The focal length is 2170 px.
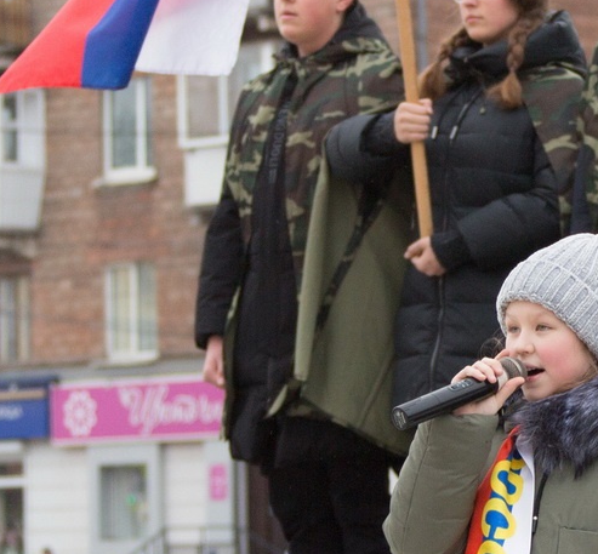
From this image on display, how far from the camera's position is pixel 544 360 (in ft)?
14.3

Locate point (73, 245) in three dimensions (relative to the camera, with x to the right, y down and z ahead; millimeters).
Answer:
(-3853, -540, 37333)

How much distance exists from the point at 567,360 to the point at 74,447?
108 ft

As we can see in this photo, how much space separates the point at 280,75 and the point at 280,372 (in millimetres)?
996

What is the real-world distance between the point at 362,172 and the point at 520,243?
0.54 m

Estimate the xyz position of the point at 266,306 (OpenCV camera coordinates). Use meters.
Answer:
(-0.10, 0.09, 6.59)

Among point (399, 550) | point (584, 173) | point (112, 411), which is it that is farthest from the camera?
point (112, 411)

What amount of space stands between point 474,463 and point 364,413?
6.72ft

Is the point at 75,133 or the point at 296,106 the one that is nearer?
the point at 296,106

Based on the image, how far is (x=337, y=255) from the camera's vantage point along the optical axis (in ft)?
21.1

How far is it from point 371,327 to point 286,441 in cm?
42

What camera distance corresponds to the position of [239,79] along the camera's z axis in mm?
35783

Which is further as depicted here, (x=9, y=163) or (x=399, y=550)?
(x=9, y=163)

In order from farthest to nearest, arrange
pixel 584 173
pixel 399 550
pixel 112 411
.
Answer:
pixel 112 411 → pixel 584 173 → pixel 399 550

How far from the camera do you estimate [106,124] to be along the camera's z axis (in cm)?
3666

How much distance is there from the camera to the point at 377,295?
20.9ft

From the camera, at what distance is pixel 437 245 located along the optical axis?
604 centimetres

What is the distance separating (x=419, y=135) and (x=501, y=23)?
20.9 inches

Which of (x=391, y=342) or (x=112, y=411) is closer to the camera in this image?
(x=391, y=342)

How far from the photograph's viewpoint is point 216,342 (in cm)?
682

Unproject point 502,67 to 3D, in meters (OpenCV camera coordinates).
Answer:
(0.59, -0.61, 6.27)

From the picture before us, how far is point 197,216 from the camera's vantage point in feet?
117

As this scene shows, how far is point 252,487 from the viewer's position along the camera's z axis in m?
34.3
